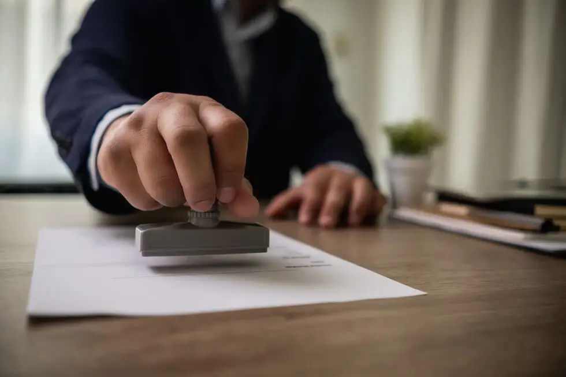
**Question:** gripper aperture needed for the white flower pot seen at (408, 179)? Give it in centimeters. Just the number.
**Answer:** 6.6

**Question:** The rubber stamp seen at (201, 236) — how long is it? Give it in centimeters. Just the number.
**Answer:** 8.6

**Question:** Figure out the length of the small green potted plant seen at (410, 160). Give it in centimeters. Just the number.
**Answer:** 11.8

